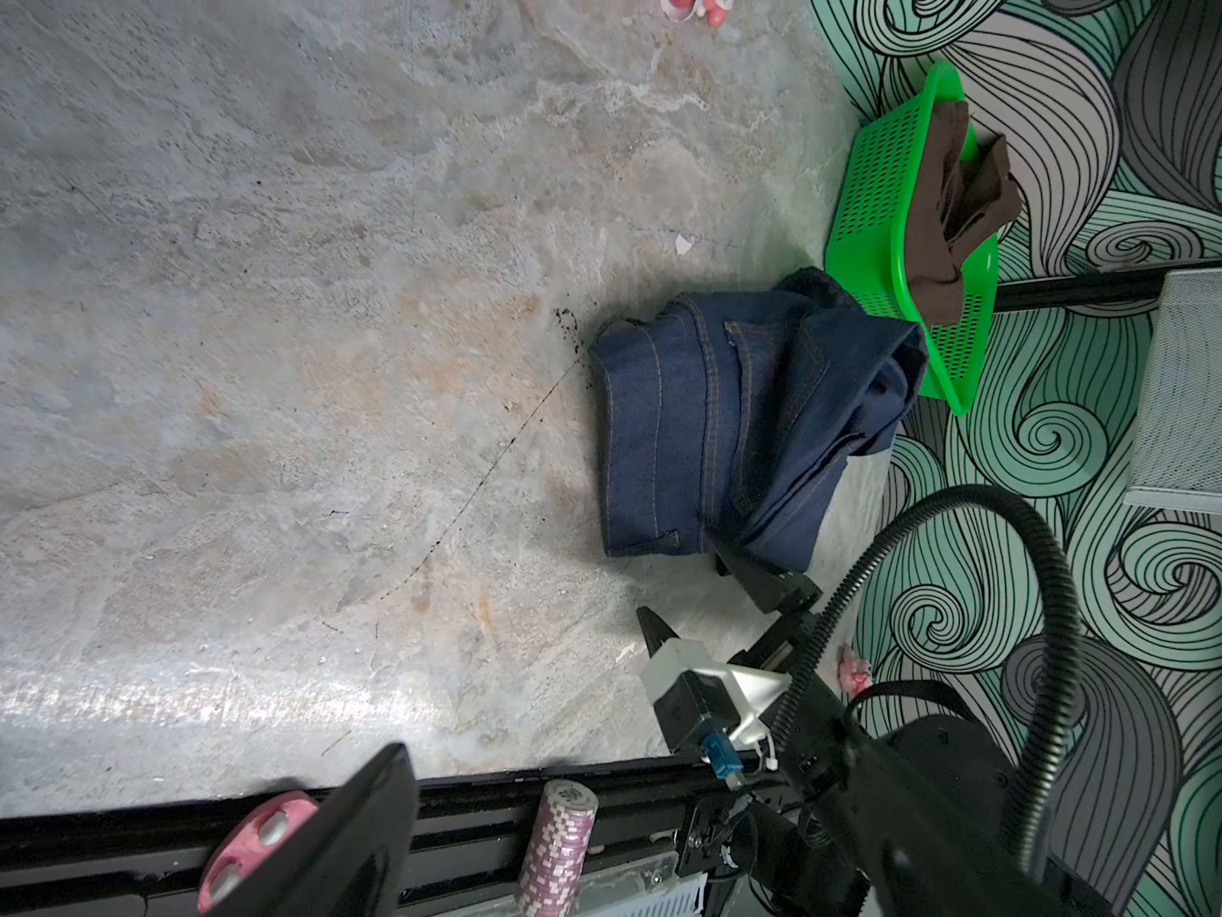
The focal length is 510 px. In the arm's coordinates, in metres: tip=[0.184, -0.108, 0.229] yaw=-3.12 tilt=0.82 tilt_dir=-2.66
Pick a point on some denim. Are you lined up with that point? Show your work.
Denim: pixel (758, 387)
Going straight down, the gripper lands at: (307, 536)
Offset right in the image ≈ 0.288 m
Offset up in the image ≈ 0.071 m
Image right, in the arm's axes = (cos(yaw), sin(yaw)) = (cos(-3.12), sin(-3.12)) = (-1.000, -0.022)
Image up, in the arm's axes = (-sin(yaw), cos(yaw)) = (0.022, -1.000)
Move = offset right * image right + offset up * image up = 0.288 * (-1.000, -0.022) + 0.071 * (0.022, -1.000) = (-0.286, -0.077) m
Goal = tip + move = (0.184, -0.108) + (-0.286, -0.077) = (-0.102, -0.185) m
Distance to move = sqrt((-0.286)^2 + (-0.077)^2) = 0.296 m
Lined up (within 0.02 m)? 0.296 >= 0.02, so no
